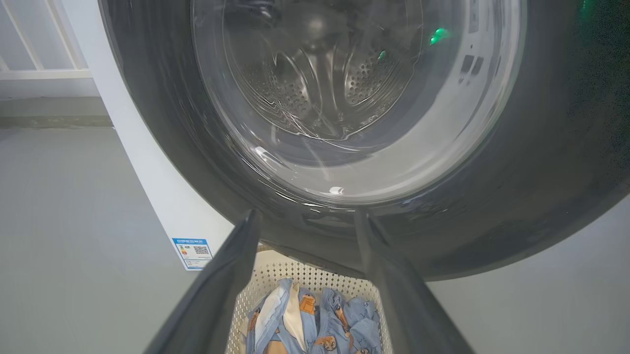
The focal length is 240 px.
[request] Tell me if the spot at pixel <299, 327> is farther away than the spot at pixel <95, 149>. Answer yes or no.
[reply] No
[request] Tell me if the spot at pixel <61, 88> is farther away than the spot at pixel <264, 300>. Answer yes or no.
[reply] Yes
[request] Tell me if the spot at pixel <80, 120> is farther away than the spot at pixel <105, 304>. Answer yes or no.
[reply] Yes
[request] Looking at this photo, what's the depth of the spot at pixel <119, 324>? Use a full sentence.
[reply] In this image, the depth of the spot at pixel <119, 324> is roughly 44.8cm.
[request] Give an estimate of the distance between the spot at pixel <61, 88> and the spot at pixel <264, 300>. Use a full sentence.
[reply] The actual distance between the spot at pixel <61, 88> and the spot at pixel <264, 300> is close to 140.6cm.
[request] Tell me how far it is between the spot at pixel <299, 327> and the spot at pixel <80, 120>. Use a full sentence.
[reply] The 3D distance between the spot at pixel <299, 327> and the spot at pixel <80, 120> comes to 126.0cm.
